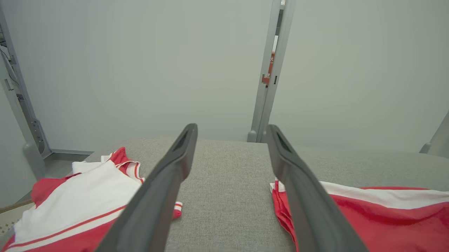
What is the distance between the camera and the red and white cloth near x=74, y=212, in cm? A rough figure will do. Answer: 20 centimeters
